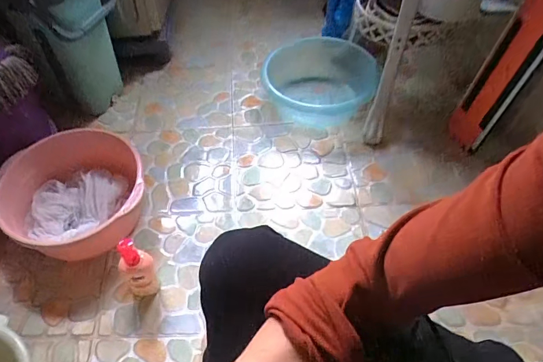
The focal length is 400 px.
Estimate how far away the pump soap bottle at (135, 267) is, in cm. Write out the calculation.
Edges: (123, 238), (152, 295)
Real size ≈ 12.9 cm
Apparent size = √((152 - 123)² + (295 - 238)²) = 64 px
Depth = focal length · real size / apparent size = 400 · 12.9 / 64 = 80.6 cm
